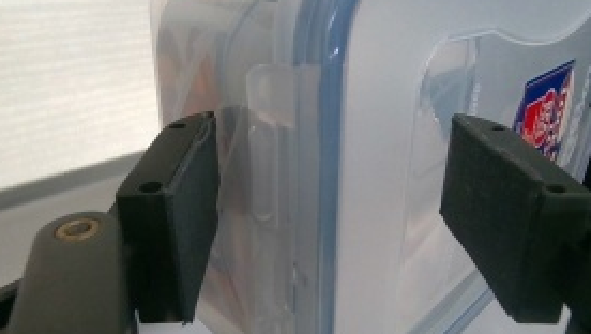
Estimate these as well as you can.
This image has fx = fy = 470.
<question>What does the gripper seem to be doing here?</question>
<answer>Grasping a plastic container</answer>
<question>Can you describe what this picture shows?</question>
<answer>A clear plastic food container with a latching lid and a blue seal stands between two dark gripper fingers. A red and blue logo is on the lid at the right, and a bright, pale surface fills the upper left of the background.</answer>
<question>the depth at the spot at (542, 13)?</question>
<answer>Approximately 153 millimeters</answer>
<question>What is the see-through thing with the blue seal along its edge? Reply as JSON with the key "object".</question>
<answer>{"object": "plastic food storage container"}</answer>
